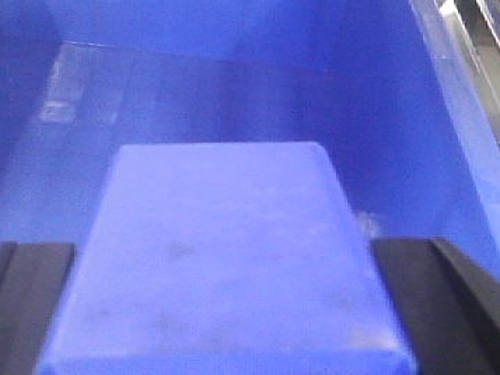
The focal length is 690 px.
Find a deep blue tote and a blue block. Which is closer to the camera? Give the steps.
Deep blue tote: pixel (447, 66), depth: about 37.7 cm
Blue block: pixel (223, 304), depth: about 8.0 cm
Depths: 8.0 < 37.7
Answer: blue block
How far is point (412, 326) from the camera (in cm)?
8.5
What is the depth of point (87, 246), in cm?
9.2
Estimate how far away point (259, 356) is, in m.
0.072
